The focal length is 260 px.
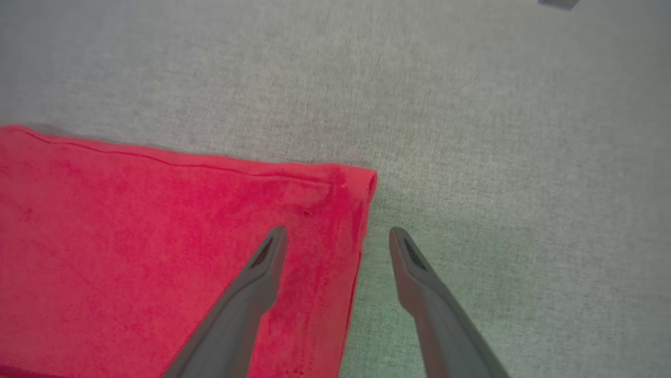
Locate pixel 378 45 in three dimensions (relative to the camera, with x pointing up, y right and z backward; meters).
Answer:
(0.092, 0.028, -0.164)

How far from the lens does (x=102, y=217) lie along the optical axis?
0.13 metres

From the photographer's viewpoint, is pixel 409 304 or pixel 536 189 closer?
pixel 409 304

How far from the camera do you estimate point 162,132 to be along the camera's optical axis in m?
0.14

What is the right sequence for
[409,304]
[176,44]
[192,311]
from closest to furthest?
[409,304] < [192,311] < [176,44]

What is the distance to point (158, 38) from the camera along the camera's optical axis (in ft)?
0.53

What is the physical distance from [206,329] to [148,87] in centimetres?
15.3

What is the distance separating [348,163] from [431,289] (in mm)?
83

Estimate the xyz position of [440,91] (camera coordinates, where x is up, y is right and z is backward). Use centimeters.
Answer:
(6.0, 6.5, -15.6)

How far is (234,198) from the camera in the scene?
5.23 inches

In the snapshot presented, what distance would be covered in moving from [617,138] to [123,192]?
0.962 ft

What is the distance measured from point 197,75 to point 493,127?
180mm

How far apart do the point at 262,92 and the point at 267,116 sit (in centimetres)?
1.7

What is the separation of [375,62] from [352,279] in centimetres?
12.9

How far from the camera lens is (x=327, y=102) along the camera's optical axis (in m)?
0.15

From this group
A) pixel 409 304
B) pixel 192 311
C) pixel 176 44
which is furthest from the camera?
pixel 176 44

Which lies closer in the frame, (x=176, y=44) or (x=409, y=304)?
(x=409, y=304)

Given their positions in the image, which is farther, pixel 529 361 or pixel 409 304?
pixel 529 361

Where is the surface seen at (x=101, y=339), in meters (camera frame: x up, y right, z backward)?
(-0.073, -0.113, -0.120)

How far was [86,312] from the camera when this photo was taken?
12.2 cm

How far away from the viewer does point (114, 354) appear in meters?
0.12

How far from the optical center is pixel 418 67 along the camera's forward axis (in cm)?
16.0

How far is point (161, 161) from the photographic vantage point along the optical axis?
13.8cm
